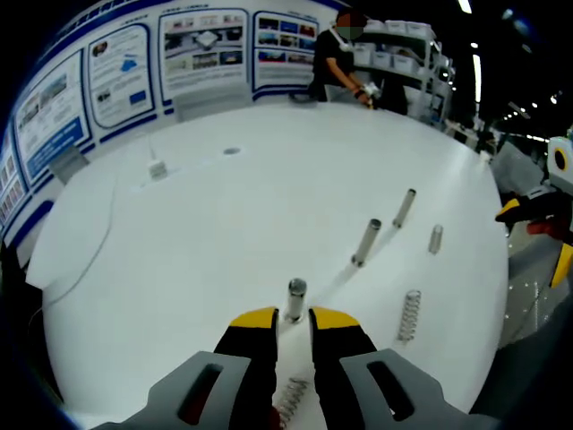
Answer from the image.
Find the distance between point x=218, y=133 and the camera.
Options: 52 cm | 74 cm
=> 52 cm
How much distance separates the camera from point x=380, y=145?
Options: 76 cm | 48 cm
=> 48 cm
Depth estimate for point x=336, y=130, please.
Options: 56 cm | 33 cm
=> 56 cm
